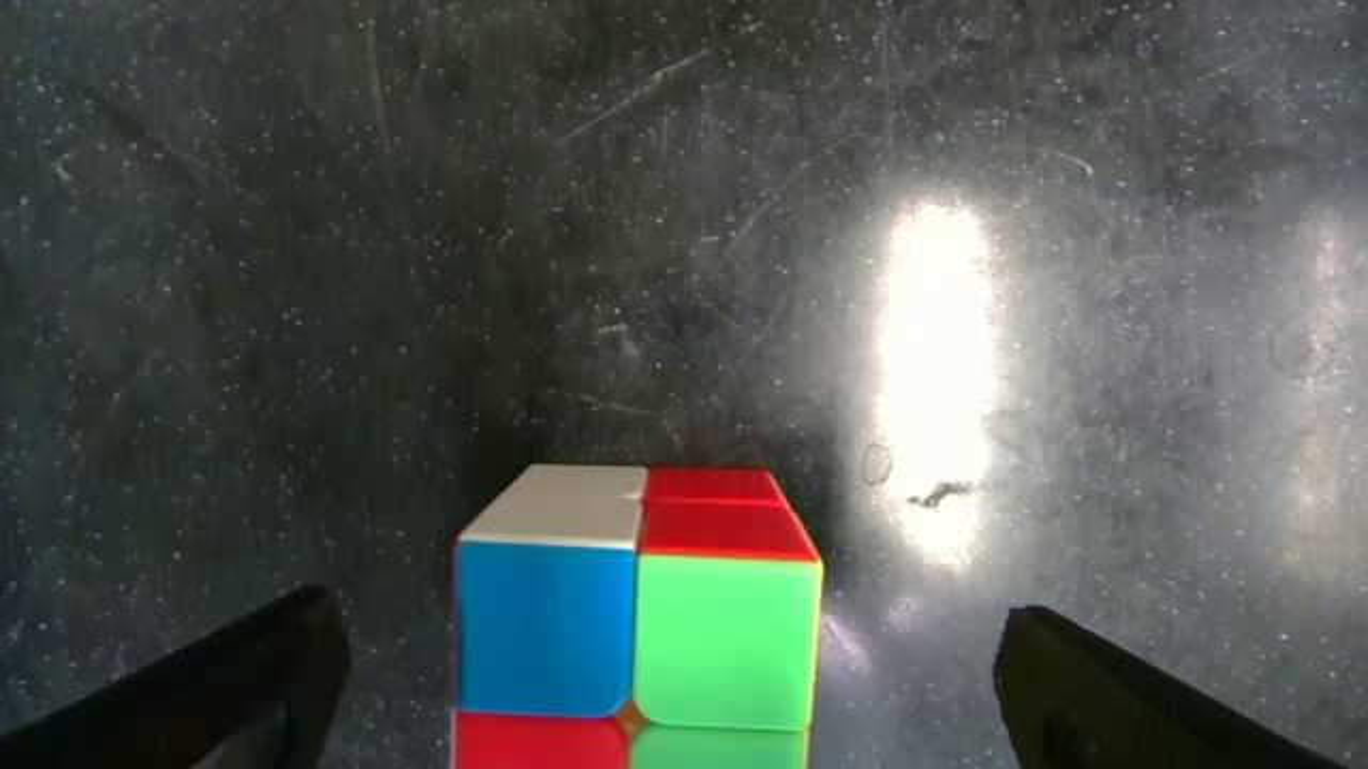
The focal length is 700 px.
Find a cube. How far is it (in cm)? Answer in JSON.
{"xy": [543, 569], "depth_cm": 9.9}
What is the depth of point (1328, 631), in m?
0.15
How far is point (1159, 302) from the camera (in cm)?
14.6
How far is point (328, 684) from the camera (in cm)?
9.4
